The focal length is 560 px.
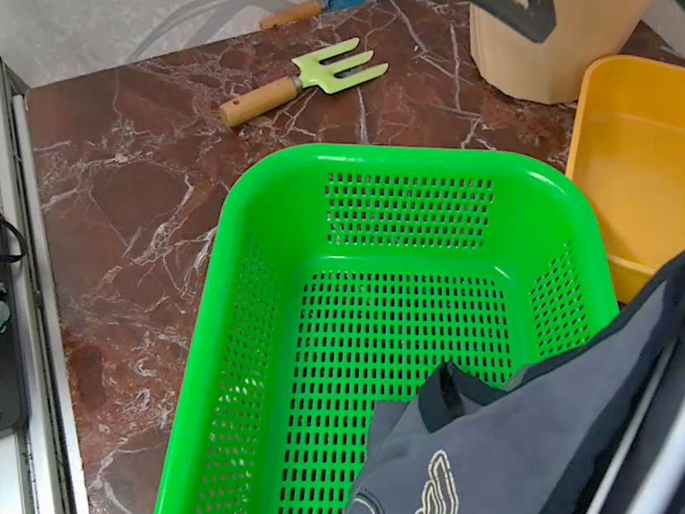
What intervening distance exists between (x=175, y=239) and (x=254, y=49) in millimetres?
249

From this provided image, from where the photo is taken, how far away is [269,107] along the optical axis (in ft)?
1.89

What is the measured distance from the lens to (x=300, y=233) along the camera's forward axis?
1.500ft

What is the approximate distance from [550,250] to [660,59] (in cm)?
37.5

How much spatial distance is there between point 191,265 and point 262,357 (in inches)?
4.82

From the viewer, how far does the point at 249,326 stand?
0.40 metres

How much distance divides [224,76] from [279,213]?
0.837 ft

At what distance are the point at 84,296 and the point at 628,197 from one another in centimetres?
49.1

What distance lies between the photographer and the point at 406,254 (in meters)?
0.47

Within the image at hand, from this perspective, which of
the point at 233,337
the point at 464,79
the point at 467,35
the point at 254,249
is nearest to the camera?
the point at 233,337

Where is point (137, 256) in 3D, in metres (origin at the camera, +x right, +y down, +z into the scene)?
(-0.173, -0.001, 0.500)

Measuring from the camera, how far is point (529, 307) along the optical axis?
0.44 meters

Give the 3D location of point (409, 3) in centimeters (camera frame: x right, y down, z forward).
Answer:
(8.6, -29.5, 68.3)

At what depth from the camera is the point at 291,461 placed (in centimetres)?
39.7

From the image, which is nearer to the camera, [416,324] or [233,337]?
[233,337]

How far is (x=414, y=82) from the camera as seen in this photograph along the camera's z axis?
23.91 inches

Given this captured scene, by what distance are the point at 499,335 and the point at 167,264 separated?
0.28 metres

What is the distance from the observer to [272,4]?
717 mm

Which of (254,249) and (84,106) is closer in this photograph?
(254,249)

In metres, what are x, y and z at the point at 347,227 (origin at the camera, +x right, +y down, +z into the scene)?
(0.006, -0.023, 0.464)

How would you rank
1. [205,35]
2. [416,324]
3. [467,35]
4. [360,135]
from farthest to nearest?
[205,35] → [467,35] → [360,135] → [416,324]

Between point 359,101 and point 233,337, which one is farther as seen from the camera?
point 359,101

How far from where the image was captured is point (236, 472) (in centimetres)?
35.9
